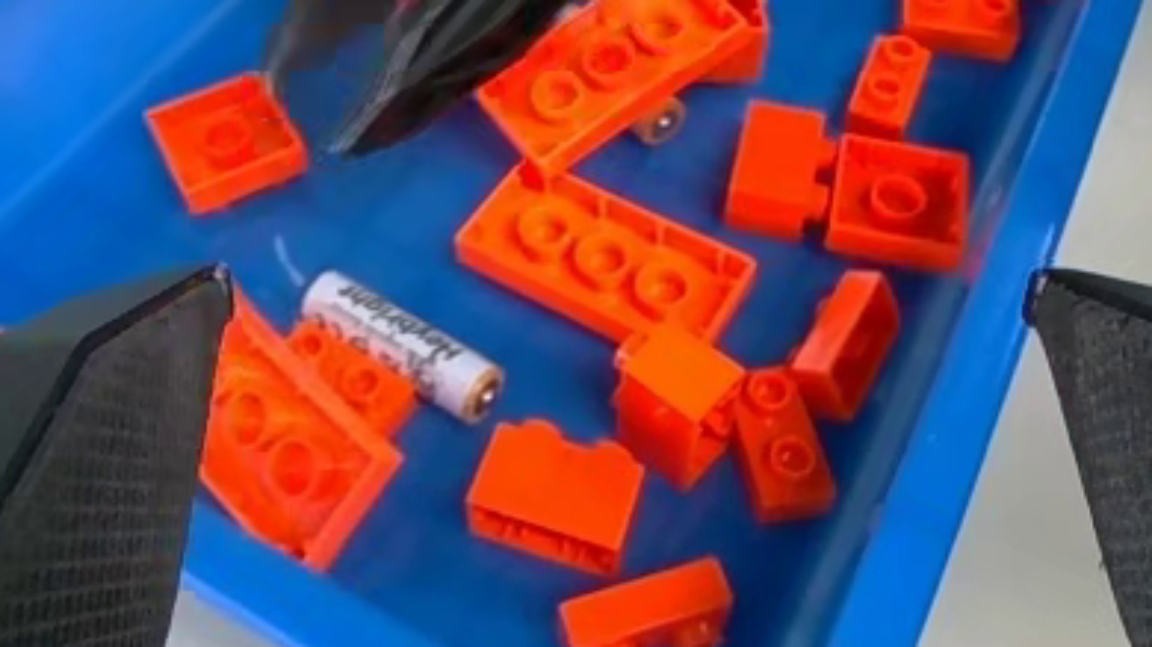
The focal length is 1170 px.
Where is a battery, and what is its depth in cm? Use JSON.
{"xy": [456, 376], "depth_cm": 23.3}
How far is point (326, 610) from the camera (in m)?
0.162
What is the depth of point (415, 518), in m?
0.227
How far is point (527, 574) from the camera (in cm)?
21.9
